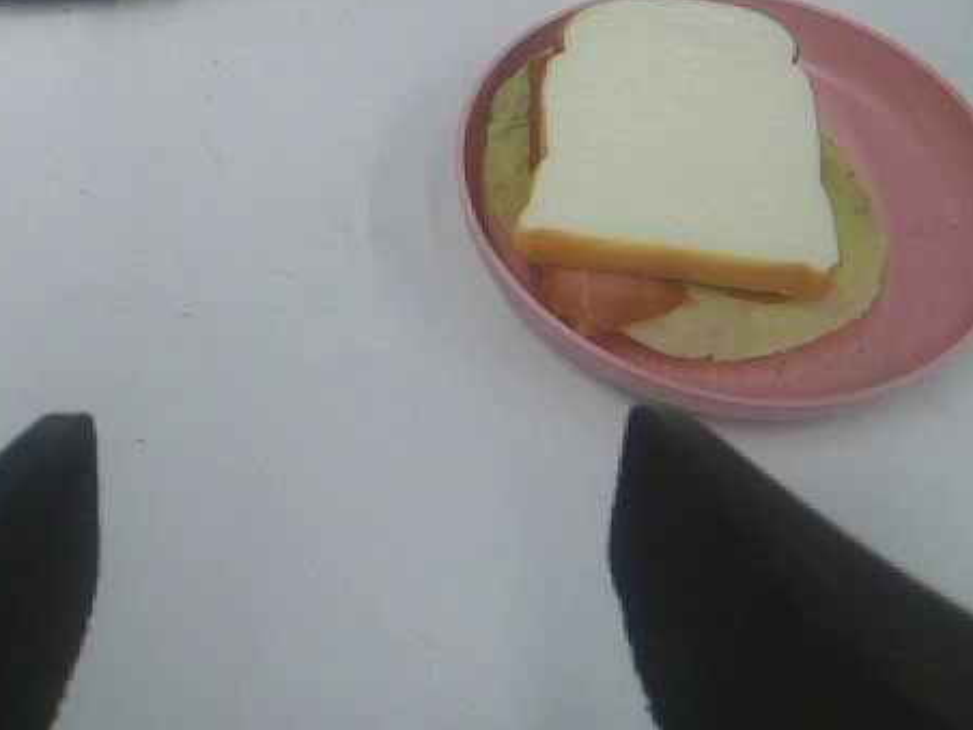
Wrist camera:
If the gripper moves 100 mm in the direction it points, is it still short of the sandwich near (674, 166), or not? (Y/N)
Y
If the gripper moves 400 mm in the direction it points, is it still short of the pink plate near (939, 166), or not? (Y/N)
N
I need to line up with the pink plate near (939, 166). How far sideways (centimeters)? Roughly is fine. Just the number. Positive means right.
+24
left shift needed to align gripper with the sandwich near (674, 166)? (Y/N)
N
